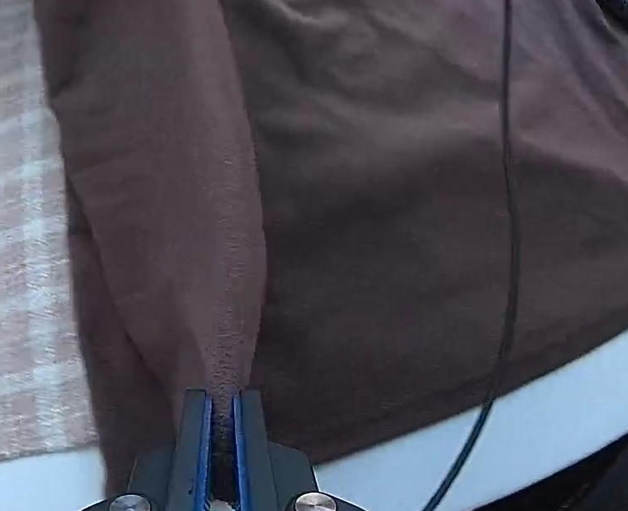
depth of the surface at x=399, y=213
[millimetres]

about 256 mm

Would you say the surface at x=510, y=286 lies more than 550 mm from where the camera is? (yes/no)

no

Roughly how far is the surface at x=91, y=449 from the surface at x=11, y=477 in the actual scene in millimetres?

about 45 mm

